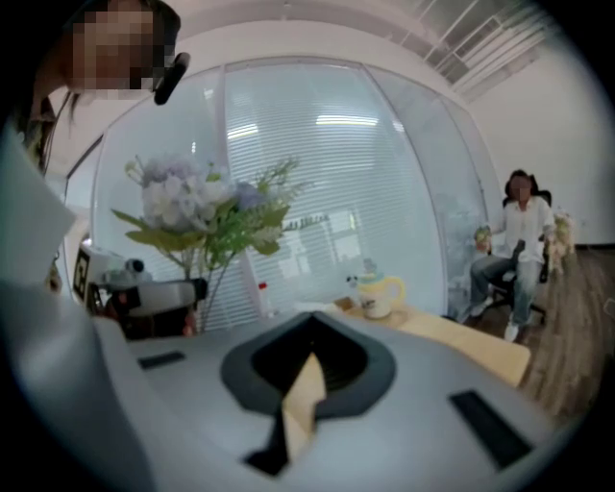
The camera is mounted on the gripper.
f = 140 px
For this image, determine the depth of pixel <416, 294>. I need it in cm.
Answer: 71.3
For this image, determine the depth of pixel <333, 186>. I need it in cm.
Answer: 64.1
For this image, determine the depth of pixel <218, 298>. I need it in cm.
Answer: 52.8
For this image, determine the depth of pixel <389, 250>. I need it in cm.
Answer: 68.4
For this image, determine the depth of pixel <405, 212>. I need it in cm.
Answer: 70.7
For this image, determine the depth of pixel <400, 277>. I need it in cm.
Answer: 69.2
